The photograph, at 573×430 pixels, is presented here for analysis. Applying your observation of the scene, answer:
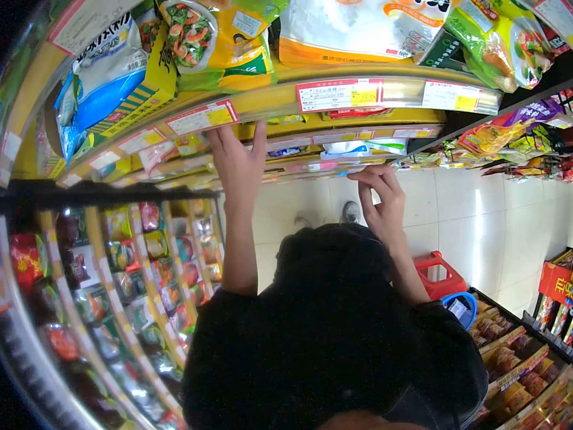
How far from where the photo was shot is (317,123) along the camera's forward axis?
383mm

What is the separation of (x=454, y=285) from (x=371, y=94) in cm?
135.0

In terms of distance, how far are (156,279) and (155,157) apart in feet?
2.14

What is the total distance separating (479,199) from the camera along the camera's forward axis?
4.011ft

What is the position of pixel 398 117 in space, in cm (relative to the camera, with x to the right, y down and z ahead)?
(21.2, -19.0, 35.5)

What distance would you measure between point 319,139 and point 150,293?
0.86 metres

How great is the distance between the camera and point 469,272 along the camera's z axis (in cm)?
138.2

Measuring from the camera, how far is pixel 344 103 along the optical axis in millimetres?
216

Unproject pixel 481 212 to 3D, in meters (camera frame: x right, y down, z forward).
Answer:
(1.538, -0.007, 1.239)

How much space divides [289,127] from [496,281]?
2315 millimetres

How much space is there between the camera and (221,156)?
0.32 metres

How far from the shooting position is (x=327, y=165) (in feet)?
2.56

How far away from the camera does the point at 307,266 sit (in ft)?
1.55

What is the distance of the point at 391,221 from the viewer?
0.33 m

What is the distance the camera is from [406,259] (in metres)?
0.36

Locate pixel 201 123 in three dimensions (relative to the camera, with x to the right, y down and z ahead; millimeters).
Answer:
(-109, -113, 247)

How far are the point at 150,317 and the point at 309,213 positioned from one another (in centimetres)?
112.4
